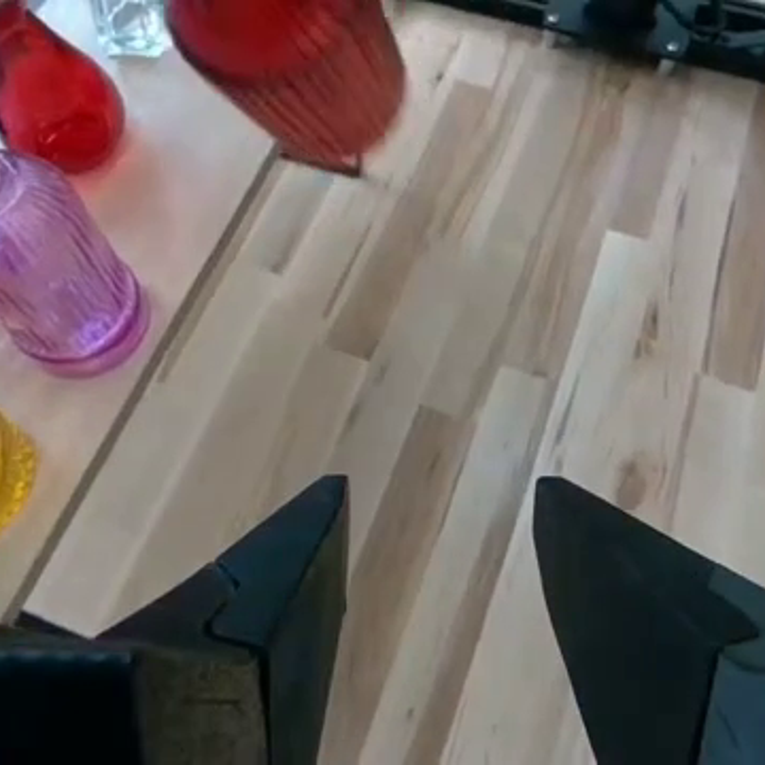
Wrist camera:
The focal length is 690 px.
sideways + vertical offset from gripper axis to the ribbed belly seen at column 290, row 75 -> In the gripper's frame, pointing the fingers straight at the ribbed belly seen at column 290, row 75 calls for a shift of 40 mm left and 73 mm up.
